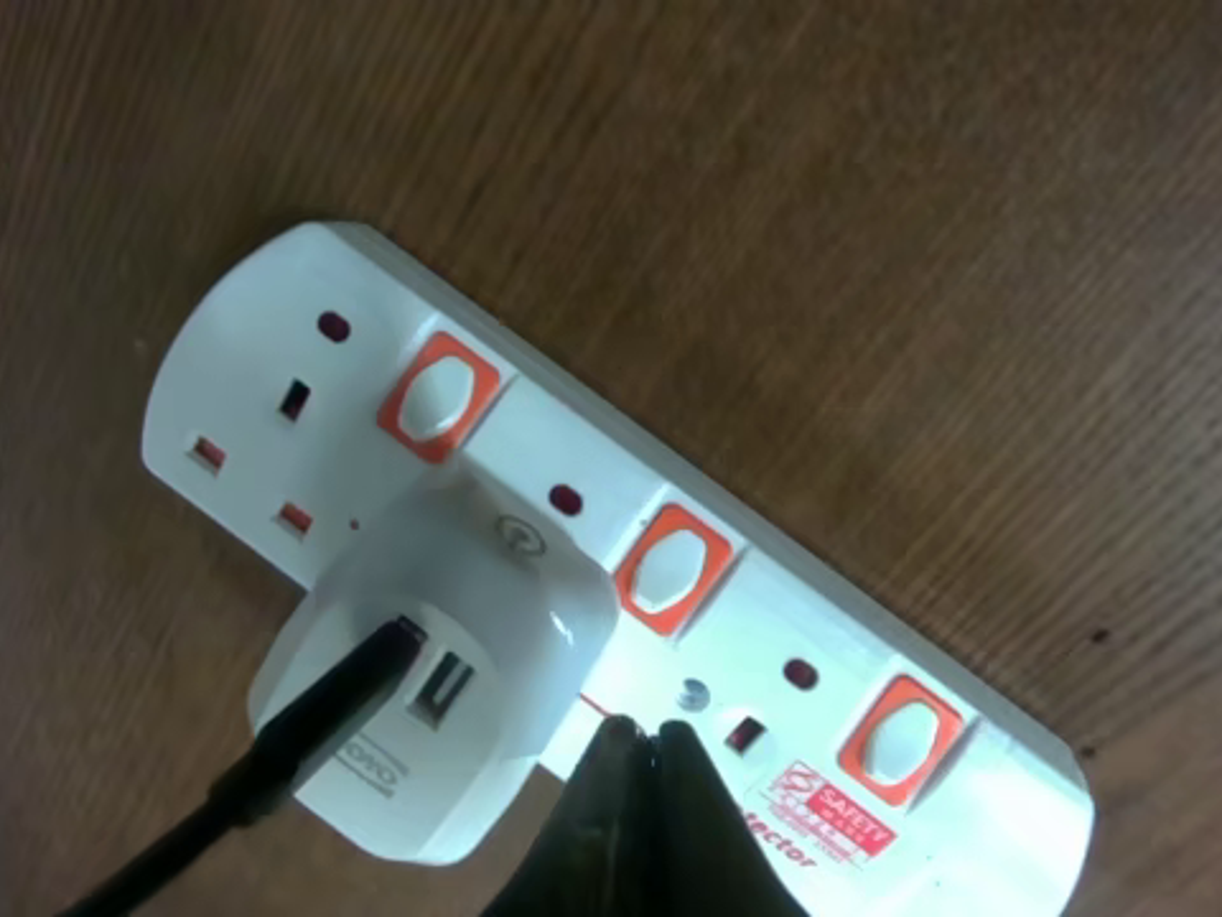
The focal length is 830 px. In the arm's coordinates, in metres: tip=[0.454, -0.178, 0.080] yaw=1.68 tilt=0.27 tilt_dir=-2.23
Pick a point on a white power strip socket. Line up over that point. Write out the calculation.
White power strip socket: at (342, 383)
Going straight down, the gripper lands at: (721, 566)
Error right in the image ≈ -0.073 m
Error up in the image ≈ 0.032 m
Image right, in the arm's axes = (cos(yaw), sin(yaw)) = (cos(1.68), sin(1.68)) = (-0.109, 0.994)
Image up, in the arm's axes = (-sin(yaw), cos(yaw)) = (-0.994, -0.109)
Move = error right × image right + error up × image up = -0.073 × (-0.109, 0.994) + 0.032 × (-0.994, -0.109) = (-0.024, -0.076) m
Target = tip + move = (0.454, -0.178) + (-0.024, -0.076) = (0.430, -0.254) m
Distance to move = √((-0.024)² + (-0.076)²) = 0.080 m
Lined up before moving (within 0.02 m)? 0.080 ≥ 0.02, so no
